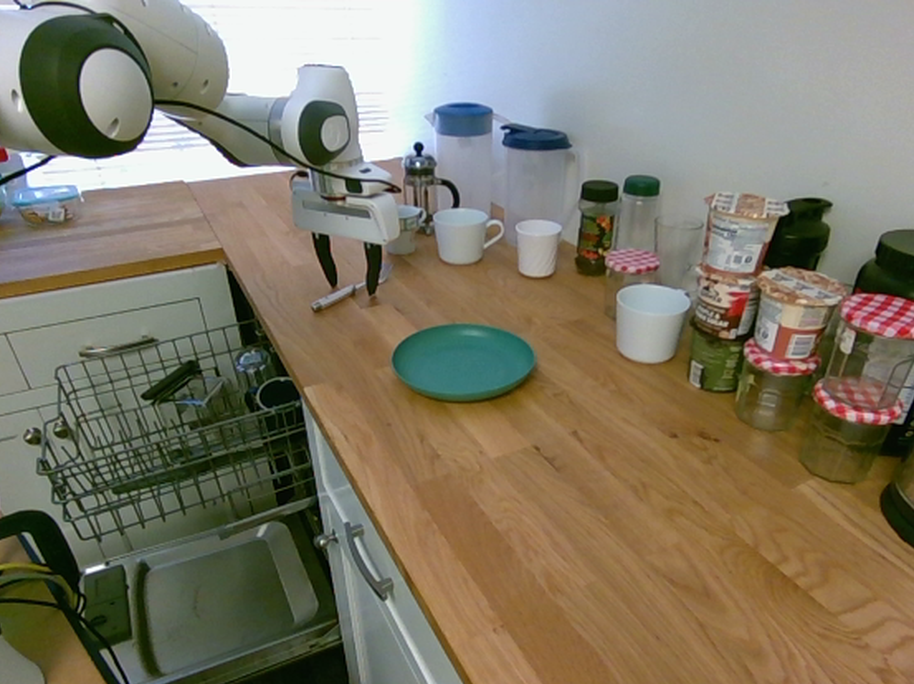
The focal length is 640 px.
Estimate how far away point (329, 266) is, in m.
1.10
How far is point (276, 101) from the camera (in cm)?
85.7
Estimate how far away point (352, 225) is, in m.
1.02
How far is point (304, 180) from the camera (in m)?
1.04
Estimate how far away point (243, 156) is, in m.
0.90
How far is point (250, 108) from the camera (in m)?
0.86
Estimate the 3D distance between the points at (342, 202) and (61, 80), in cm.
54.2
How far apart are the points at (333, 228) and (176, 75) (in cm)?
42.8
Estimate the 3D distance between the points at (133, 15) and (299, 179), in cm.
48.8
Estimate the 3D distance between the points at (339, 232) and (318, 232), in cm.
5.8
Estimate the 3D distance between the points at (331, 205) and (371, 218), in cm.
8.4
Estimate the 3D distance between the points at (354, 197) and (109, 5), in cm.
44.8
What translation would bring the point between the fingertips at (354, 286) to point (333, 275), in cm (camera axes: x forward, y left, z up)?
0.4, 3.8, 2.1
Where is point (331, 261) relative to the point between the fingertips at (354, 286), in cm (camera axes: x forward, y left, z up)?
-0.8, 3.8, 4.2
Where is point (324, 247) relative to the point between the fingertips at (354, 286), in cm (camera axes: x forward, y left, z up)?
-2.6, 4.6, 6.3
